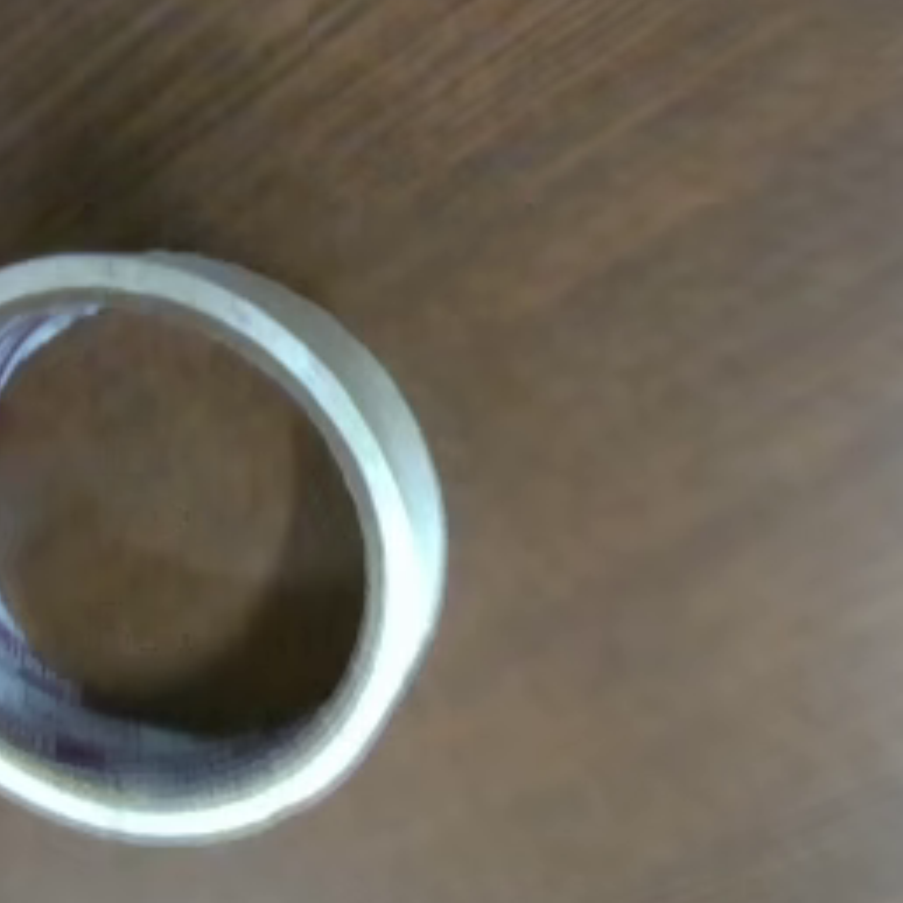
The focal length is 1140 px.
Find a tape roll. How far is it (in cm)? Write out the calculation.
Location: (138, 782)
Edge pixels: (143, 257), (143, 838)
Apparent size = 838 - 257 = 581 px
True size ≈ 9.1 cm
Distance from the camera = focal length * true size / apparent size = 1140 * 9.1 / 581 = 17.9 cm
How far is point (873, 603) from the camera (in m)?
0.19
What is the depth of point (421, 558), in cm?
17.5
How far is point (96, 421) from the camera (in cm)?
19.2
